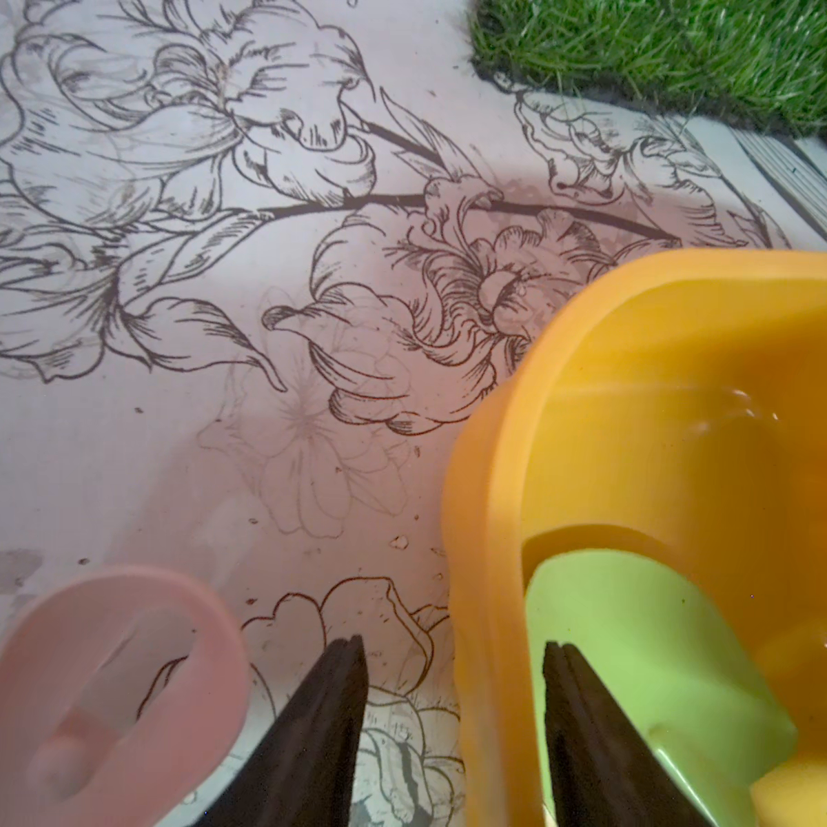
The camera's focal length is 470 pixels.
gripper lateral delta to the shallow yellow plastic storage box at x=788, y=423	right by 0.11m
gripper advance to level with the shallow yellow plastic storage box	0.07m
